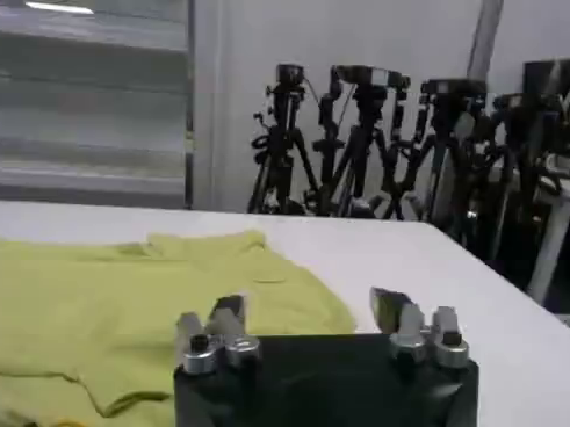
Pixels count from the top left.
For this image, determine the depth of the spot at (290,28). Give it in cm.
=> 151.3
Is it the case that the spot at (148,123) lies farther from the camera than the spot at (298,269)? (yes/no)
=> Yes
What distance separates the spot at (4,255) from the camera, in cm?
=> 42.7
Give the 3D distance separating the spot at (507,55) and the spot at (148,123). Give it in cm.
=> 152.0
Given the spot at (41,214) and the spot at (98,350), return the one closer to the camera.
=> spot at (98,350)
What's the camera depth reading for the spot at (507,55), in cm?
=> 162.8
